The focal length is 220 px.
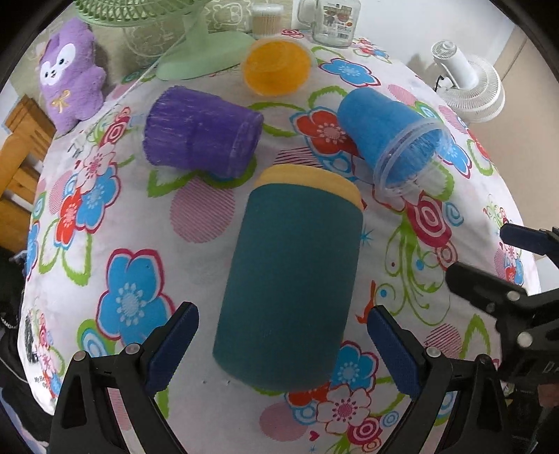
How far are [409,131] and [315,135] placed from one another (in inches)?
3.80

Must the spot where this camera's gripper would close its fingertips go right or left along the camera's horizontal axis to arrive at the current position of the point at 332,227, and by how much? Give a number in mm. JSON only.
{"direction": "right", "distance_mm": 24}

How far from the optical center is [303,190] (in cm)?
9.7

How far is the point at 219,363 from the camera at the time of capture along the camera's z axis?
0.094m

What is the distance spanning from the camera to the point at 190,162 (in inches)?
5.21

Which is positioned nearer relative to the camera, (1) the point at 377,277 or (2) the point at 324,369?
(2) the point at 324,369

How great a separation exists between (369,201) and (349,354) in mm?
118

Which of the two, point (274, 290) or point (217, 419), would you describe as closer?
point (274, 290)

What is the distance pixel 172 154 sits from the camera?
125 mm

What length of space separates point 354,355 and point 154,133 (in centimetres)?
20.3

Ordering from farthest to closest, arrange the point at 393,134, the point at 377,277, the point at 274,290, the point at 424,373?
the point at 377,277 > the point at 393,134 > the point at 274,290 > the point at 424,373

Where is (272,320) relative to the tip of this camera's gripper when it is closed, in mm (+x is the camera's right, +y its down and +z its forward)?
(-4, -2, -43)

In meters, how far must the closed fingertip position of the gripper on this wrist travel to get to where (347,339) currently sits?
0.055

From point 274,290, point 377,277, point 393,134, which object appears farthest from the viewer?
point 377,277

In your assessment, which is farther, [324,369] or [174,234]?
[174,234]

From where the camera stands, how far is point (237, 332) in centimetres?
9.0

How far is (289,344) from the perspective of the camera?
0.284 feet

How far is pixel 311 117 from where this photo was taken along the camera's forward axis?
189 millimetres

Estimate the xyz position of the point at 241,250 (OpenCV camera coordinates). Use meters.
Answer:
(-0.020, 0.004, 0.104)

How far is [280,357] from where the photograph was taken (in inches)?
3.34

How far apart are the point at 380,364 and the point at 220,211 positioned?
0.165 m

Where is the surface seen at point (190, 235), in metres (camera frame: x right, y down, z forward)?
(-0.068, -0.006, 0.150)

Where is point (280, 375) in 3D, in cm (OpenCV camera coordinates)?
(-0.1, 5.9, 8.3)

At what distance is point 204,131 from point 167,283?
0.108m

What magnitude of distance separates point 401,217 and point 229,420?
0.208 meters

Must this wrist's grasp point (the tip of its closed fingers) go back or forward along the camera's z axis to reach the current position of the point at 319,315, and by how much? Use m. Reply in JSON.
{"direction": "back", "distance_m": 0.038}

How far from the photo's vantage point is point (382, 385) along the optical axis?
0.397 ft
